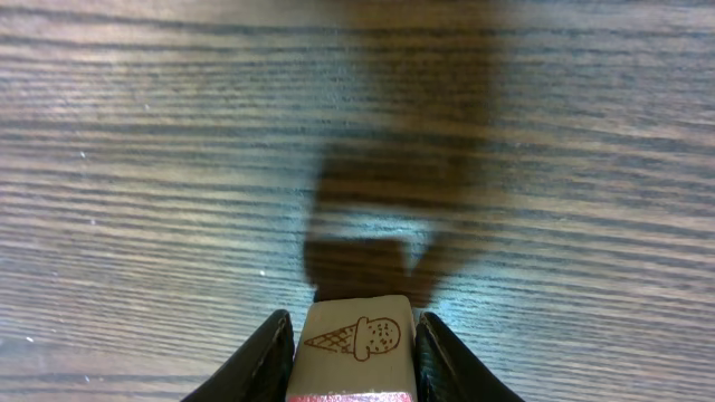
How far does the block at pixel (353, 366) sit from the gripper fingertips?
About 1.4 cm from the block at pixel (353, 366).
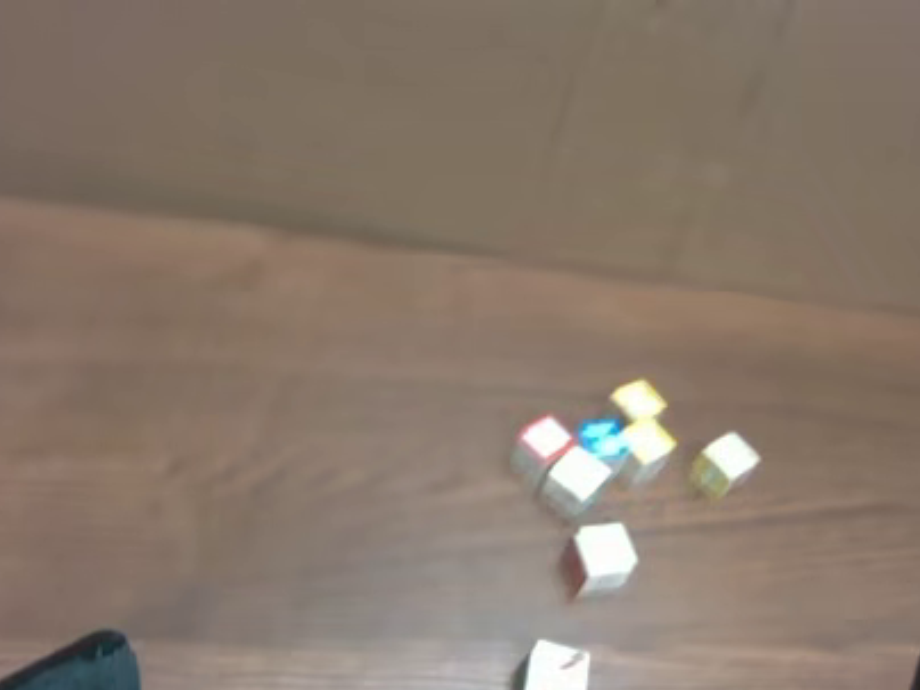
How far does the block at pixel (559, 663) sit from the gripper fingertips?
About 31.9 cm from the block at pixel (559, 663).
